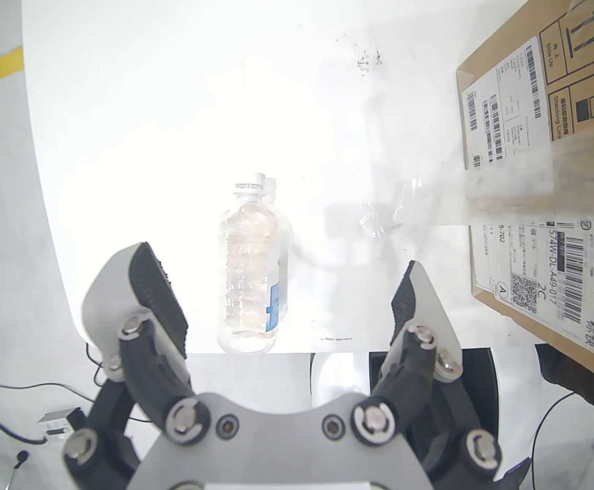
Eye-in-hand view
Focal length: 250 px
Q1. how far away is the spot at [60, 376] from the camera in this shot
Report lengths in millimeters. Format: JSON
A1. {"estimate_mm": 1070}

Q2. whether the spot at [146, 362] is farther from the viewer than the spot at [274, 266]
Format: JSON
A2. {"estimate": false}

Q3. How much further from the lens than the spot at [469, 476] is the spot at [43, 385]? Report lengths in millimeters. Format: JSON
A3. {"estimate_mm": 1023}

Q4. How far back from the lens is the spot at [474, 167]? Report lengths in millimeters. Format: JSON
A4. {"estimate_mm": 247}

Q5. For this image, determine the depth of the spot at [34, 130]. Report lengths in millimeters. Format: JSON
A5. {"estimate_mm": 281}

